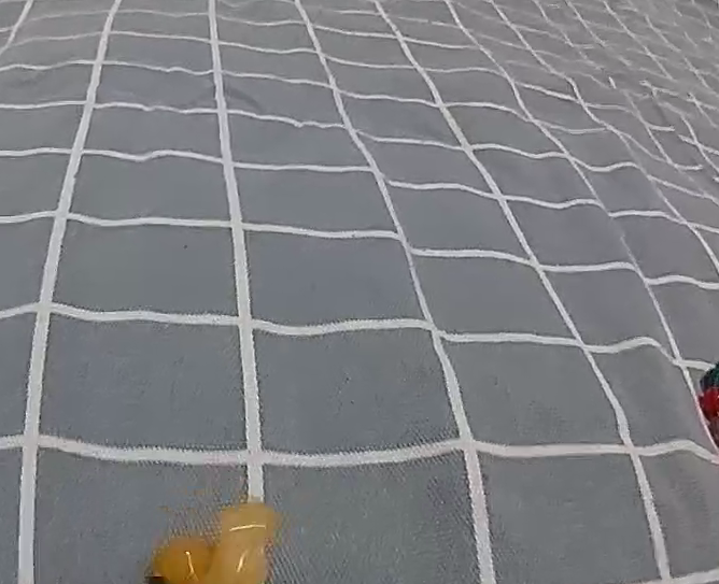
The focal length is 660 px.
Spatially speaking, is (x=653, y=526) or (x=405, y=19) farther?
(x=405, y=19)

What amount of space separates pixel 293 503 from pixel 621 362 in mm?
113

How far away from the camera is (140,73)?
253 mm

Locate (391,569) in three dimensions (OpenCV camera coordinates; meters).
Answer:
(0.008, 0.056, 0.127)

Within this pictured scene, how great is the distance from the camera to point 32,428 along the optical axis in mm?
126

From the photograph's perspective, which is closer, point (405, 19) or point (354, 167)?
point (354, 167)

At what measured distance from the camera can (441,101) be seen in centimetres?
29.5

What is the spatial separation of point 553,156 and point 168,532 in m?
0.230

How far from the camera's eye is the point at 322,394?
0.504 feet

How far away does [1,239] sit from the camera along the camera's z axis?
0.534 ft

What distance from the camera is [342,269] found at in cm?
18.6

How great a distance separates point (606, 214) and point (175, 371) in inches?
7.33

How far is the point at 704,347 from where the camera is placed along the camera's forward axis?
21.4cm

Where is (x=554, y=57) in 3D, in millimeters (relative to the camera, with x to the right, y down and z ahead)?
(130, -153, 396)

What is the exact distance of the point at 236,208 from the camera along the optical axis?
0.642 ft

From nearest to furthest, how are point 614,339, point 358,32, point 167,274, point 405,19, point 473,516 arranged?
point 473,516 → point 167,274 → point 614,339 → point 358,32 → point 405,19

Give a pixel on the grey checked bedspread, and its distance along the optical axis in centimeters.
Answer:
[206, 223], 18.7 centimeters

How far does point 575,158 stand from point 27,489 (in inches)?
10.13
